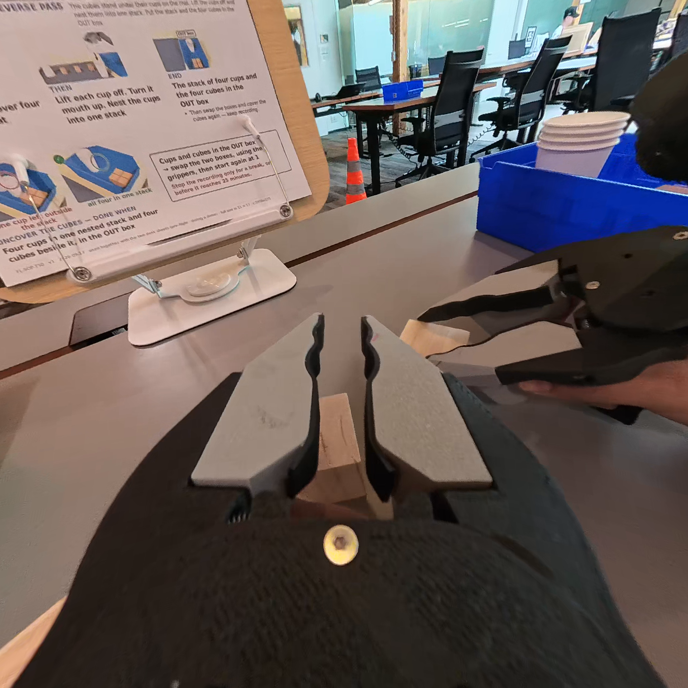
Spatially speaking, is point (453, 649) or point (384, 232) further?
point (384, 232)

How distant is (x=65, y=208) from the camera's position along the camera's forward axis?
0.793 ft

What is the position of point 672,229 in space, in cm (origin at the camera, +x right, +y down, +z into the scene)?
(16.7, -5.8, 14.7)

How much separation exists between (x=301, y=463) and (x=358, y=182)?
2.01 metres

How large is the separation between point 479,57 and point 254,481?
3.40 meters

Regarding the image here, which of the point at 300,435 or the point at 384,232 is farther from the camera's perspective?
the point at 384,232

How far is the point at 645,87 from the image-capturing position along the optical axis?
0.330 feet

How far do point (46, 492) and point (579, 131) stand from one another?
0.65 metres

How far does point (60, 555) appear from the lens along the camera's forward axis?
0.629 feet

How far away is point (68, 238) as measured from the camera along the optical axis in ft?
0.81

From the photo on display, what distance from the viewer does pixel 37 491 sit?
227 mm

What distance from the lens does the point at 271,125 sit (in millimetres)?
300

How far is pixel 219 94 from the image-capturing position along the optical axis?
0.897 feet

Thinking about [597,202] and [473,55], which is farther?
[473,55]

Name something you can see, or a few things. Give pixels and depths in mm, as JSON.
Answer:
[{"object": "wooden cube", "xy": [337, 443], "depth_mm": 174}, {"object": "blue bin", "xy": [558, 209], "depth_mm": 345}, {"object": "grey table", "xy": [111, 428], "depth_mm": 264}, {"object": "white stand", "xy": [208, 294], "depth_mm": 403}]

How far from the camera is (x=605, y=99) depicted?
1.55m

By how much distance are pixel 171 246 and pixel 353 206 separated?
453 mm

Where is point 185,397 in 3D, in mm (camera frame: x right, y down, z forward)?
(-154, 52, 282)
